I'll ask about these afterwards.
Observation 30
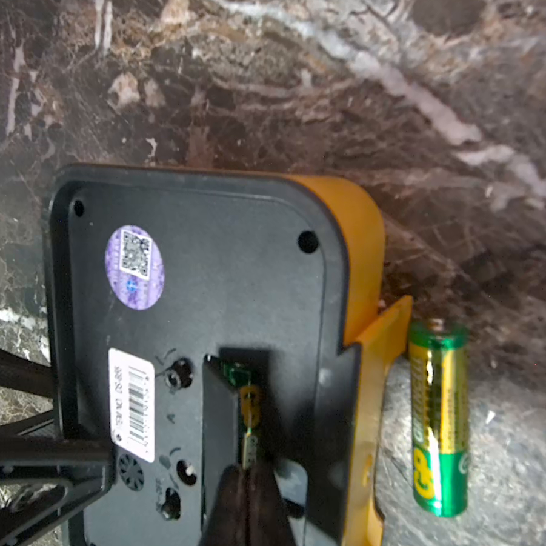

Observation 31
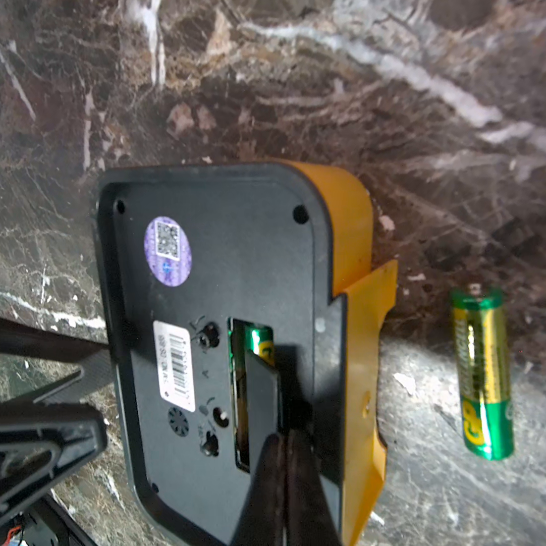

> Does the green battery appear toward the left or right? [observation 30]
Right
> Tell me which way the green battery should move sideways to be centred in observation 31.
Left
